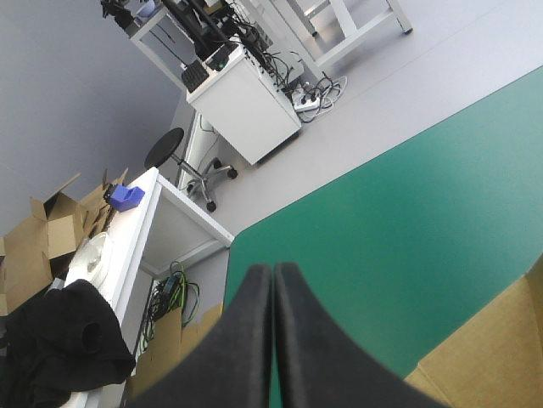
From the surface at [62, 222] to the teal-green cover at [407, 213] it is 1.69 metres.
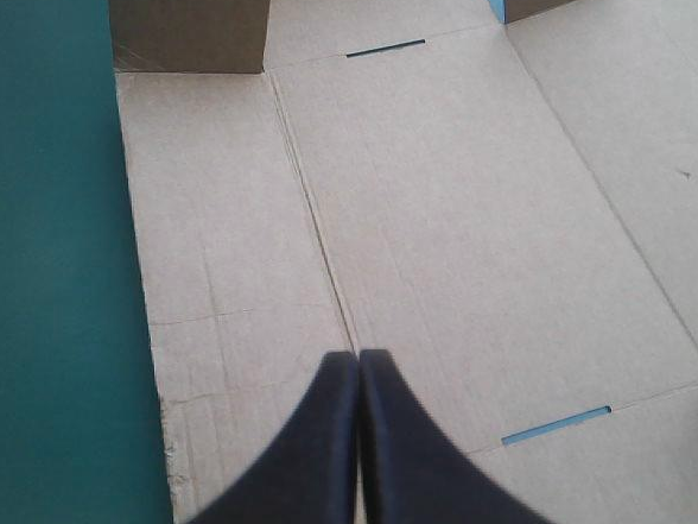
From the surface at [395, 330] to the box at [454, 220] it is 0.07 metres.
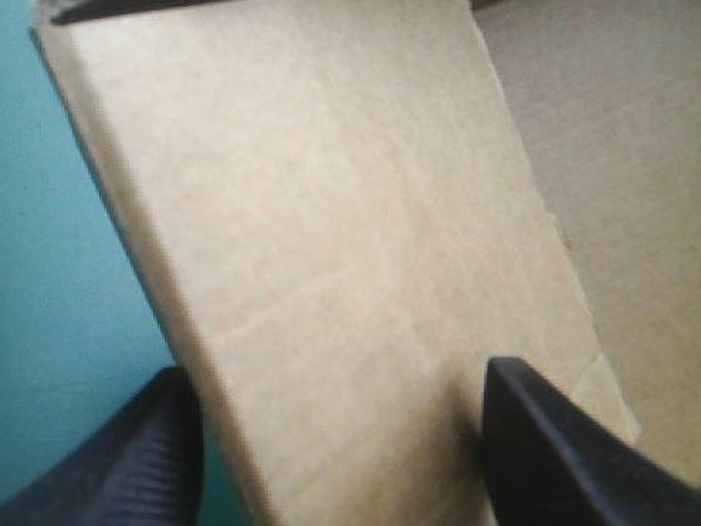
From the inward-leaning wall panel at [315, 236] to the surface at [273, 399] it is 0.03 metres.
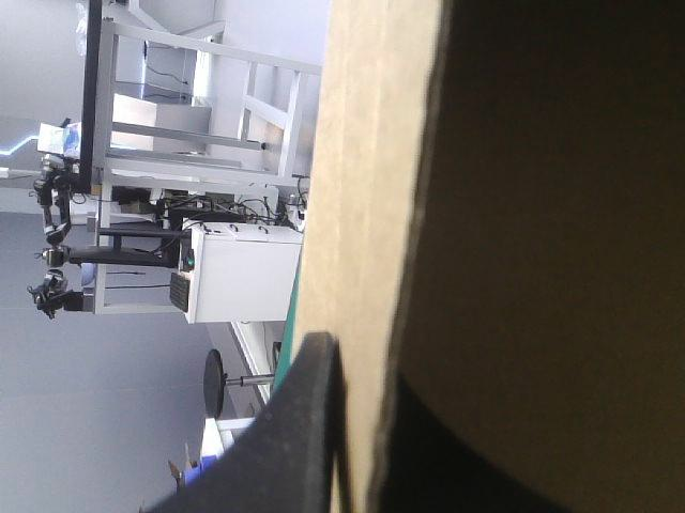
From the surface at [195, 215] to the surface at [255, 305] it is 0.70 metres.
